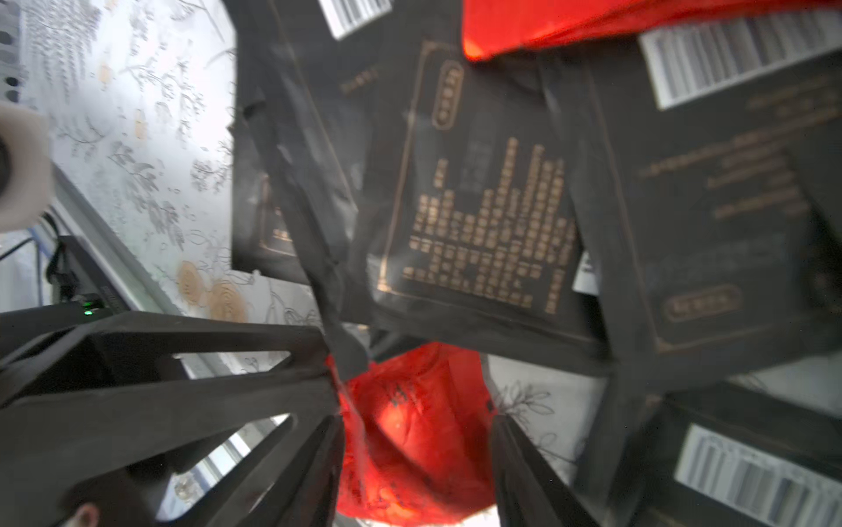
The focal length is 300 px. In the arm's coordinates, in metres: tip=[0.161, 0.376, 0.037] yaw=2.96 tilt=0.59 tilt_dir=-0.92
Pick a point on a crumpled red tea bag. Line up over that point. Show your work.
Crumpled red tea bag: pixel (409, 438)
Spot straight below the gripper: (429, 418)
Error right in the image ≈ -0.007 m
Error up in the image ≈ -0.008 m
Image right, in the arm's axes = (cos(yaw), sin(yaw)) = (cos(2.96), sin(2.96)) = (-0.984, 0.181)
Image up, in the arm's axes = (-sin(yaw), cos(yaw)) = (-0.181, -0.984)
Move = error right · image right + error up · image up = -0.007 · (-0.984, 0.181) + (-0.008) · (-0.181, -0.984) = (0.008, 0.007) m
Target = tip + move = (0.161, 0.376) + (0.008, 0.007) = (0.169, 0.383) m
Length of the move = √(0.008² + 0.007²) = 0.011 m
Lined up before the move (within 0.02 m)? 0.011 < 0.02, so yes
